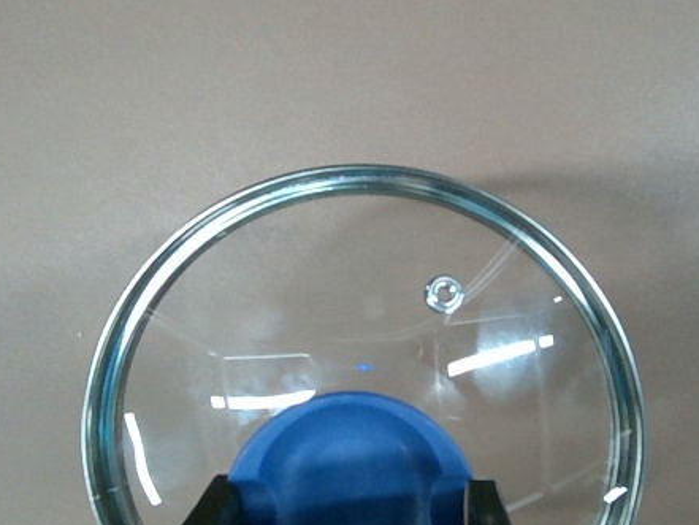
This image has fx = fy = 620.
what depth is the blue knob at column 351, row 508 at About 139 millimetres.
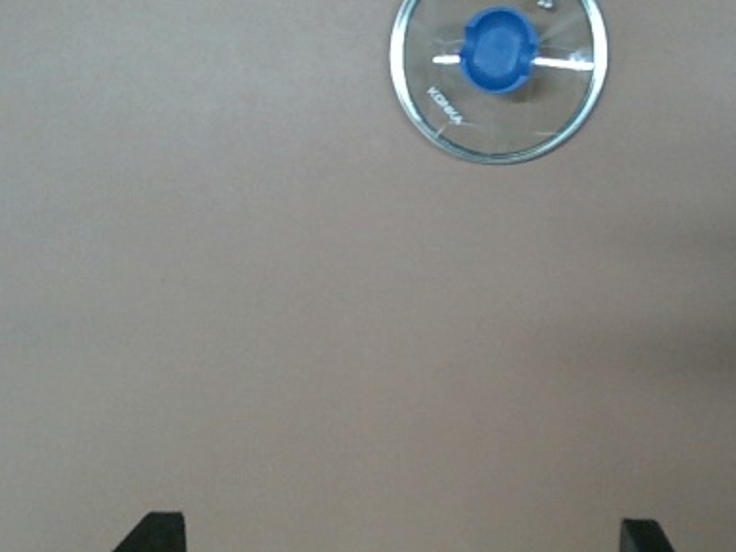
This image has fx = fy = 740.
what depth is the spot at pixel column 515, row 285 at About 618 millimetres.
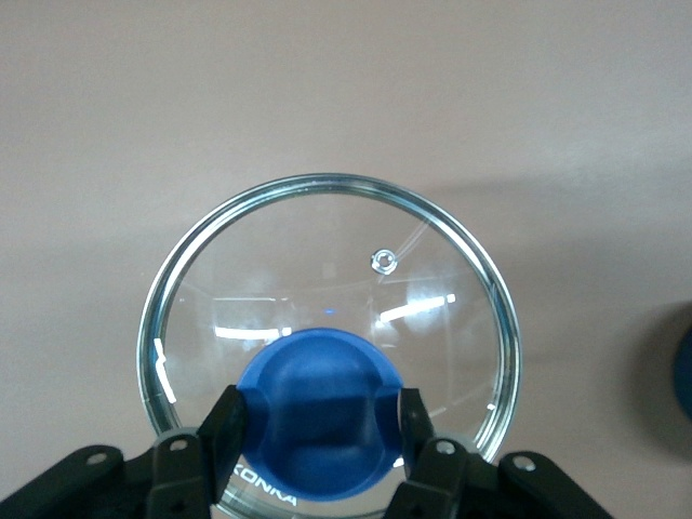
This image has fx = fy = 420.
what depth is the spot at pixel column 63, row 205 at About 446 millimetres.
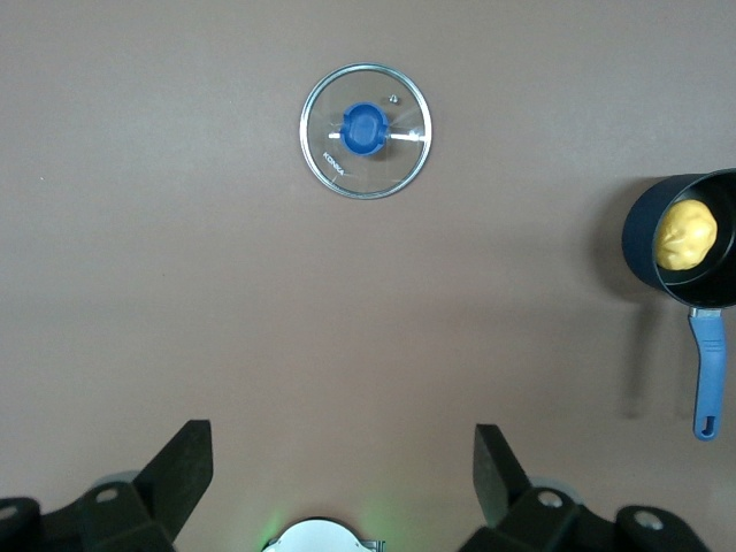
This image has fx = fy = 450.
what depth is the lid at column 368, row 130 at About 527 millimetres.
